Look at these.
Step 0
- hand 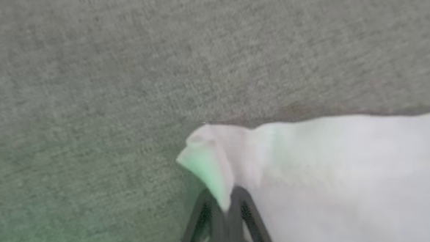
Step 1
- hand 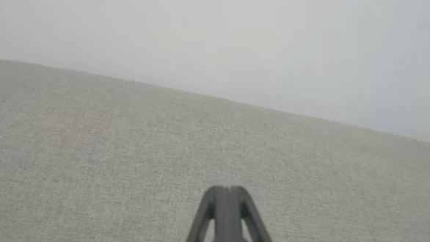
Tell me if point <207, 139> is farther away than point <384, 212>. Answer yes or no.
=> Yes
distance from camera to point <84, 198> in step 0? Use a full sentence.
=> The scene depth at point <84, 198> in step 0 is 12.0 centimeters.
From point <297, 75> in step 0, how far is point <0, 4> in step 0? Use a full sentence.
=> Going straight from point <297, 75> in step 0 to point <0, 4> in step 0 covers 11.3 centimeters.
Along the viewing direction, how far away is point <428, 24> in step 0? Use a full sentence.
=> From the lens, point <428, 24> in step 0 is about 15.5 centimeters away.
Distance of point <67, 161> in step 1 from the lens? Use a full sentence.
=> Point <67, 161> in step 1 is at a depth of 31.4 centimeters.
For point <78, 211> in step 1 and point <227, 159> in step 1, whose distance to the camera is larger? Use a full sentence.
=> Of point <78, 211> in step 1 and point <227, 159> in step 1, the one sitting further away is point <227, 159> in step 1.
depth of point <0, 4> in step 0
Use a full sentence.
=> The range from the camera to point <0, 4> in step 0 is 13.3 centimeters.
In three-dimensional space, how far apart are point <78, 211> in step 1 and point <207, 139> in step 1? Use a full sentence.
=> The distance separating point <78, 211> in step 1 and point <207, 139> in step 1 is roughly 16.1 centimeters.
